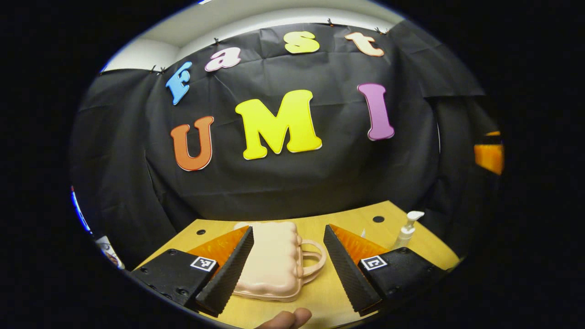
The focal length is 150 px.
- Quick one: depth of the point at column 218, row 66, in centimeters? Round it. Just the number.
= 54
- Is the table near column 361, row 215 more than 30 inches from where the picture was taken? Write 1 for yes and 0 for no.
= 0
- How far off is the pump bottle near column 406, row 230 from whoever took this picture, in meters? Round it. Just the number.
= 0.22
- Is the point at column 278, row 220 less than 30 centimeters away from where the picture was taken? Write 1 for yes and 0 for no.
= 0
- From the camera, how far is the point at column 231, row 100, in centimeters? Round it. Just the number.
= 57
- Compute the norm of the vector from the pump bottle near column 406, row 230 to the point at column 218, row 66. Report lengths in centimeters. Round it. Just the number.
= 108
